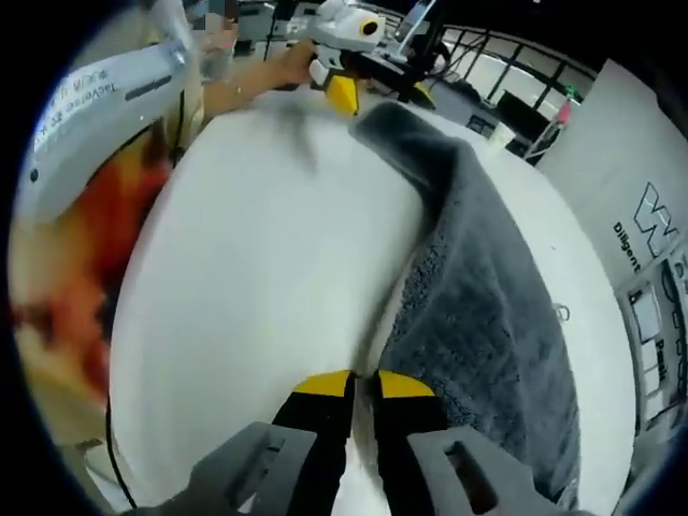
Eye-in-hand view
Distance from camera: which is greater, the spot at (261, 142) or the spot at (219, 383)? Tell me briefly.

My answer is the spot at (261, 142).

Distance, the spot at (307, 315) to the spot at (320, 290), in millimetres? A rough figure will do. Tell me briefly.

About 20 mm, straight-line.

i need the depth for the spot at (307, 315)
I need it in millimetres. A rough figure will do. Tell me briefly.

The depth is 140 mm.

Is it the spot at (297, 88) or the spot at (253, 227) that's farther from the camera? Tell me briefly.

The spot at (297, 88) is the farther one.

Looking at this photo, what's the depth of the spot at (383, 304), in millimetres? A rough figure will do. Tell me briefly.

Somewhere near 158 mm.

